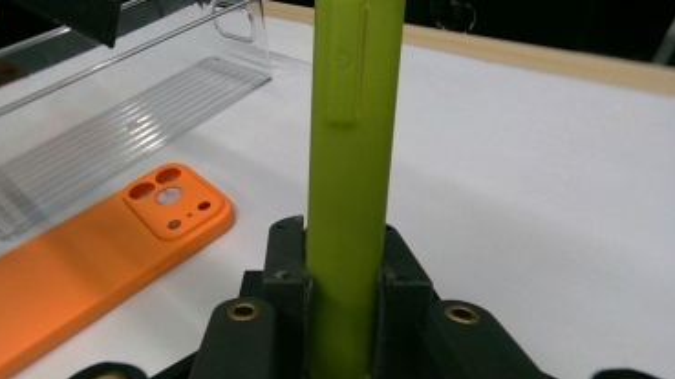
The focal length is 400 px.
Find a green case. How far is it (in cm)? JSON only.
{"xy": [352, 138], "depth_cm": 7.0}
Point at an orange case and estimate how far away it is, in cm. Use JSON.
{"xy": [75, 275], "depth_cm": 21.2}
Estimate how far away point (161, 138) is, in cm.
31.7
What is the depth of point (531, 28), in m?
1.266
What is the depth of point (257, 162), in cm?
28.3
